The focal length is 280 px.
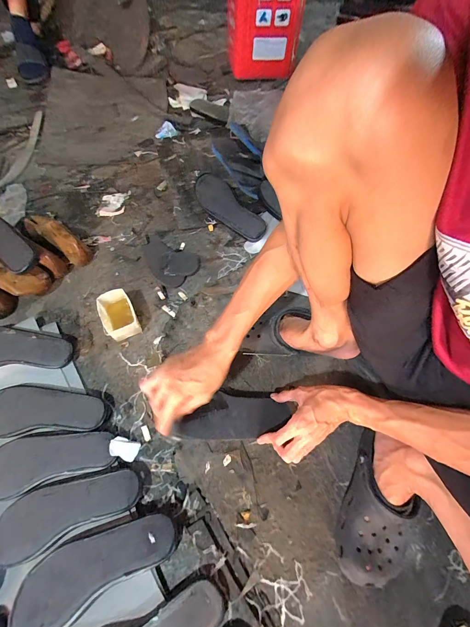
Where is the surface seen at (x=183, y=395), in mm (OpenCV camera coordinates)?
(-78, 124, 425)

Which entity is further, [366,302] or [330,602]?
[330,602]

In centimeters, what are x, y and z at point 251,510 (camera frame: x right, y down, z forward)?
(2.7, 32.9, 47.0)

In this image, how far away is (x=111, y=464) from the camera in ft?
1.614

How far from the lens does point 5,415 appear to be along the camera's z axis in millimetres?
513

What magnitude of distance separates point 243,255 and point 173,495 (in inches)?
21.76

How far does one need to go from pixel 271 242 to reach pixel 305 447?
331 millimetres

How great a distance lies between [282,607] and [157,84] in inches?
59.03

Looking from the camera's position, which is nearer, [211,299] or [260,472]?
[260,472]

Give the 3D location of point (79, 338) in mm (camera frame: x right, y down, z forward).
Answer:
(-346, 56, 625)

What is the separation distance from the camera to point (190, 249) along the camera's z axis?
0.751 meters

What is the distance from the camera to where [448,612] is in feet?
1.406

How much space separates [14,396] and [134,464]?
0.262m

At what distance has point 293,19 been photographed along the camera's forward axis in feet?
3.048

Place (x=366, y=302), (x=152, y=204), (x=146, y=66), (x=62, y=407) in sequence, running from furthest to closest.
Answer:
(x=146, y=66) > (x=152, y=204) > (x=62, y=407) > (x=366, y=302)

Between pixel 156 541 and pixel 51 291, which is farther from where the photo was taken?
pixel 51 291

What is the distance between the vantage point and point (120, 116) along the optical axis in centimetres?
100.3

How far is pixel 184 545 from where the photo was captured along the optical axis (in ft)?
1.430

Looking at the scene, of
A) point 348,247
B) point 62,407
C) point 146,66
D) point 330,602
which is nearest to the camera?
point 348,247

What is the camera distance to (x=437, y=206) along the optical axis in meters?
0.225

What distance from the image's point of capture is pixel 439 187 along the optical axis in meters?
0.215

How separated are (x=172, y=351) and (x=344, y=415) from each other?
35.1 cm

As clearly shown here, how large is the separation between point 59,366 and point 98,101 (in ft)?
3.290
